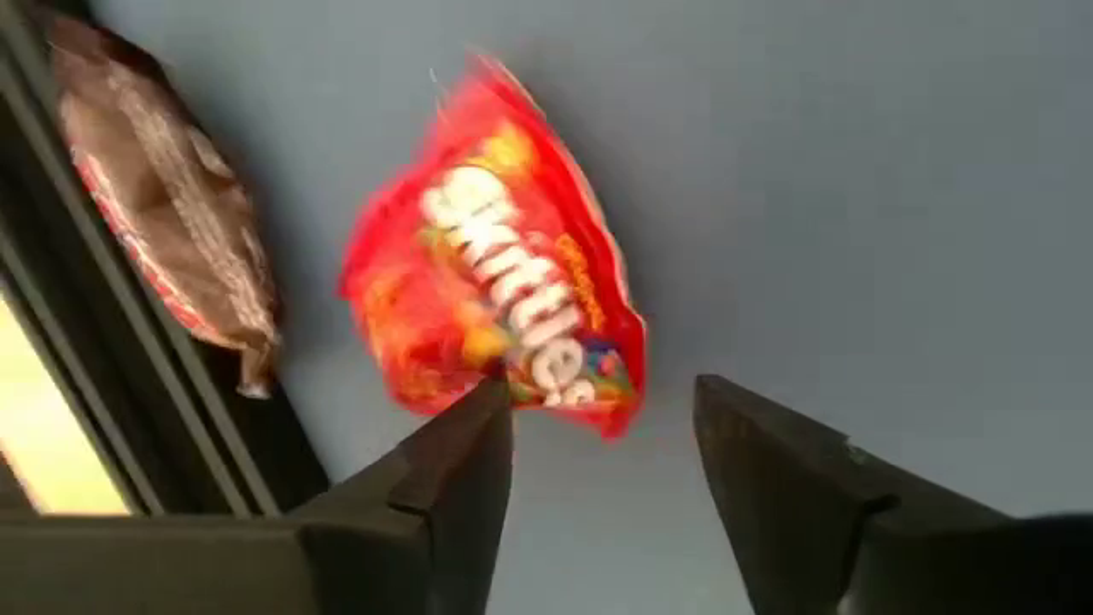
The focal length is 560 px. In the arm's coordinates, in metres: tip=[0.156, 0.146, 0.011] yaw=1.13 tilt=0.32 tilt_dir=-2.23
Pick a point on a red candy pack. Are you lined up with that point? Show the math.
Red candy pack: at (504, 316)
Spot straight below the gripper: (602, 408)
Gap right in the picture ~ -0.019 m
Gap up in the picture ~ 0.019 m
Picture right, in the arm's axes = (cos(yaw), sin(yaw)) = (cos(1.13), sin(1.13)) = (0.427, 0.904)
Picture up, in the arm's axes = (-sin(yaw), cos(yaw)) = (-0.904, 0.427)
Move = gap right * picture right + gap up * picture up = -0.019 * (0.427, 0.904) + 0.019 * (-0.904, 0.427) = (-0.025, -0.009) m
New position = tip + move = (0.156, 0.146) + (-0.025, -0.009) = (0.131, 0.137) m
Distance to move = sqrt((-0.025)**2 + (-0.009)**2) = 0.027 m
Lined up (within 0.02 m)? 0.027 >= 0.02, so no
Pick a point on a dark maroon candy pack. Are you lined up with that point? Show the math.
Dark maroon candy pack: at (163, 188)
Spot straight below the gripper: (602, 408)
Gap right in the picture ~ -0.104 m
Gap up in the picture ~ 0.042 m
Picture right, in the arm's axes = (cos(yaw), sin(yaw)) = (cos(1.13), sin(1.13)) = (0.427, 0.904)
Picture up, in the arm's axes = (-sin(yaw), cos(yaw)) = (-0.904, 0.427)
Move = gap right * picture right + gap up * picture up = -0.104 * (0.427, 0.904) + 0.042 * (-0.904, 0.427) = (-0.082, -0.076) m
New position = tip + move = (0.156, 0.146) + (-0.082, -0.076) = (0.074, 0.070) m
Distance to move = sqrt((-0.082)**2 + (-0.076)**2) = 0.112 m
Lined up (within 0.02 m)? 0.112 >= 0.02, so no
